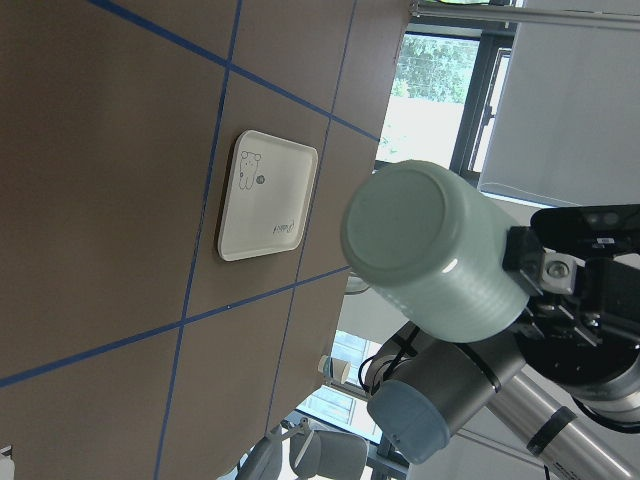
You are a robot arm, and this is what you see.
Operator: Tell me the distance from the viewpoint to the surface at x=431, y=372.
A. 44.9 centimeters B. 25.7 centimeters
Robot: A. 44.9 centimeters
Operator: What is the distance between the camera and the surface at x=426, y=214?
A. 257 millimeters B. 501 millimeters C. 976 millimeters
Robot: A. 257 millimeters
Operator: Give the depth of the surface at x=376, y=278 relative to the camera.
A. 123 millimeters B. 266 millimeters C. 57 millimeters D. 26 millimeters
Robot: B. 266 millimeters
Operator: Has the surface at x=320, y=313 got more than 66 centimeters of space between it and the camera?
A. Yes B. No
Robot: A. Yes
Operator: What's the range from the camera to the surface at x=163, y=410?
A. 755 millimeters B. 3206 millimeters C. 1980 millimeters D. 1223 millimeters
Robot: A. 755 millimeters
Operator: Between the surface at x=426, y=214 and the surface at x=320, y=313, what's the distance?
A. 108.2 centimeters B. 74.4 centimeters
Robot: A. 108.2 centimeters
